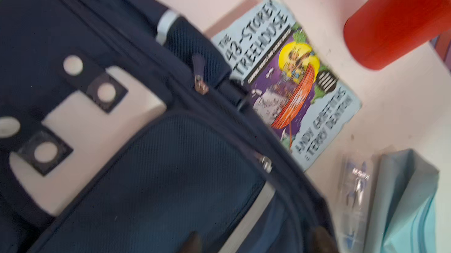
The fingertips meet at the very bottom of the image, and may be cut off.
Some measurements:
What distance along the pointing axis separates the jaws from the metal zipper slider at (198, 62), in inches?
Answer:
5.3 in
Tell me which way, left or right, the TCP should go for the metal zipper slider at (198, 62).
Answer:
left
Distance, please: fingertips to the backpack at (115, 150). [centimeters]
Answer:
12.9 cm
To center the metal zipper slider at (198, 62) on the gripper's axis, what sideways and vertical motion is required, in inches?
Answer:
1.8 in to the left, then 2.1 in up
